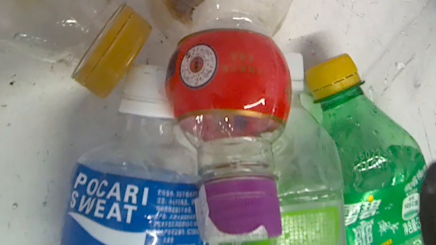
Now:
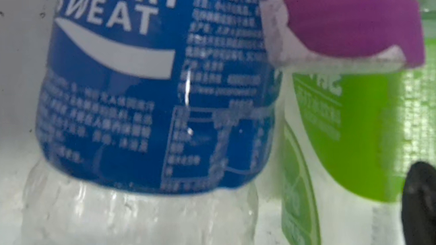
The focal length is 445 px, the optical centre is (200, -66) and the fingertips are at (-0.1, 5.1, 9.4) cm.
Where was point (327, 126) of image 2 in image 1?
out of view
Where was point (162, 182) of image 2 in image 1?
out of view
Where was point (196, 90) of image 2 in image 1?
out of view
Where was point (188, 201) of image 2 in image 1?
out of view
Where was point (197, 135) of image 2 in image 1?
out of view
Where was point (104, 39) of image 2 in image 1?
[103, 227]
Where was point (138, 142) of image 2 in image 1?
out of view
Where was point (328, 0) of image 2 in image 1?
[228, 200]
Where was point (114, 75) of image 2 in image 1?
out of view
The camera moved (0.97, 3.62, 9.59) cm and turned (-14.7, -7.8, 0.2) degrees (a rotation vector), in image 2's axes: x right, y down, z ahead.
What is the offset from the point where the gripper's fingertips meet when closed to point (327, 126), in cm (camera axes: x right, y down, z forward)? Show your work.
In image 1: out of view, so can't triangulate
Depth ≈ 12.8 cm
Right of the camera ≈ 3.7 cm
Down from the camera ≈ 5.2 cm
Offset = (right, down, depth) − fingertips = (3.7, 5.2, 12.8) − (-0.1, 5.1, 9.4) = (3.8, 0.1, 3.4) cm
If I closed now, would that point be between the fingertips? no
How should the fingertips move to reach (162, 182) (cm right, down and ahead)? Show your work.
In image 1: out of view, so can't triangulate
Depth ≈ 9.7 cm
Right of the camera ≈ -0.8 cm
Down from the camera ≈ 5.1 cm
Offset = (right, down, depth) − fingertips = (-0.8, 5.1, 9.7) − (-0.1, 5.1, 9.4) = (-0.7, 0.0, 0.3) cm
If I closed now, would that point be between the fingertips? yes
